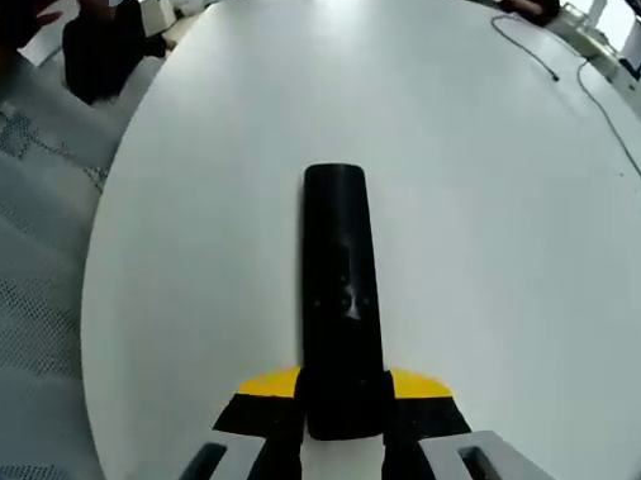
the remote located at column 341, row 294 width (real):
37 millimetres
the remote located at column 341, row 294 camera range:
125 millimetres
